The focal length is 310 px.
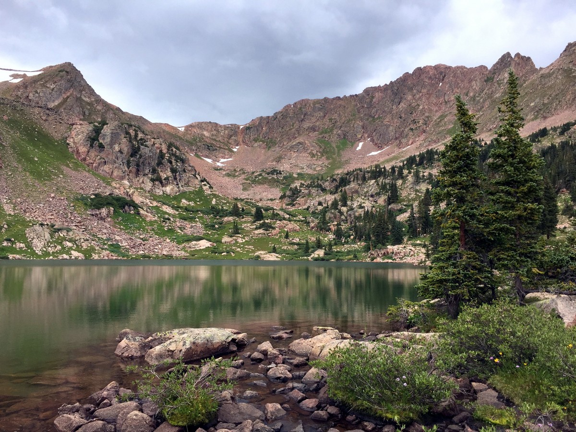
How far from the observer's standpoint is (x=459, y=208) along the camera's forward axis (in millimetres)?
26797

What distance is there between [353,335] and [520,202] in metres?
19.2

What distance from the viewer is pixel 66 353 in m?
24.5

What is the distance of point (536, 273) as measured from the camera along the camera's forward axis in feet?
84.6

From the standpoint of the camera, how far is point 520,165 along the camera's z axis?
27.1 metres

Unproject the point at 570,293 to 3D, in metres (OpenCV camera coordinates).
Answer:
(21.50, 5.89, 23.81)

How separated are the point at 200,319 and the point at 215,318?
1.87 metres

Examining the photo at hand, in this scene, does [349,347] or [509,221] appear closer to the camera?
[349,347]

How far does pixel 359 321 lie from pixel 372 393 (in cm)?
2484

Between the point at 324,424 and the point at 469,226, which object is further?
the point at 469,226

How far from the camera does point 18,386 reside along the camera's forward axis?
59.4ft

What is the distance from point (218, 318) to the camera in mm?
38031

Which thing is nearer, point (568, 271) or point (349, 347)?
point (349, 347)

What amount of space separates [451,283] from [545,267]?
25.3 feet

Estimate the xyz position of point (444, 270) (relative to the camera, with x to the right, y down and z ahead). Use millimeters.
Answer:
(13533, 4719, 27141)

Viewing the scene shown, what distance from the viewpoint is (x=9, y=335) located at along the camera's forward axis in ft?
93.3

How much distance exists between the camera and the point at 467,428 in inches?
502

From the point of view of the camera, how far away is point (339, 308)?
1789 inches

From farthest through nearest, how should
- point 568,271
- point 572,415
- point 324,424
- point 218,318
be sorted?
point 218,318
point 568,271
point 324,424
point 572,415

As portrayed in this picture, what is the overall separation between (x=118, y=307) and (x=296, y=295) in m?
28.3

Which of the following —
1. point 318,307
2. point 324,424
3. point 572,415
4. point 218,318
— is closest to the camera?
point 572,415

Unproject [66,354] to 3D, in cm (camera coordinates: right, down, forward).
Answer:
(-1700, 1066, 2405)

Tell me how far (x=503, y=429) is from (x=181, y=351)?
66.2ft
